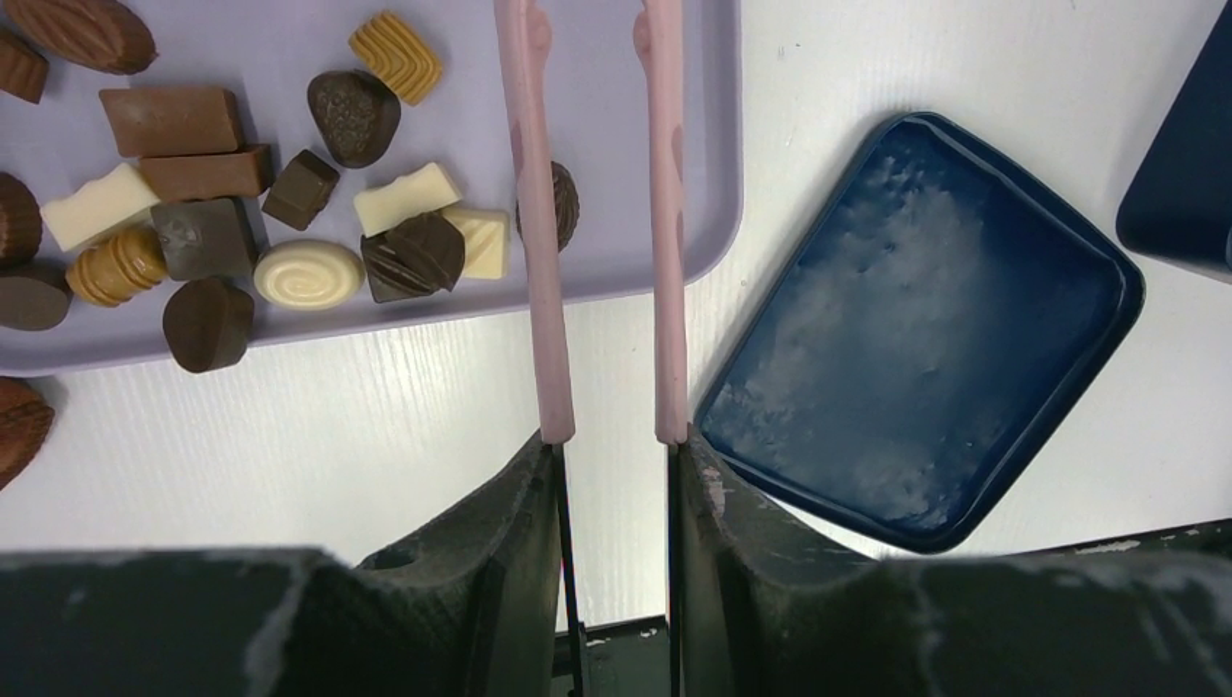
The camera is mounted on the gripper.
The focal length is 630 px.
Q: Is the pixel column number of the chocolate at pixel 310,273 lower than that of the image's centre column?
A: yes
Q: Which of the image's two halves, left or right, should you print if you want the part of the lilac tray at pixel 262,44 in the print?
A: left
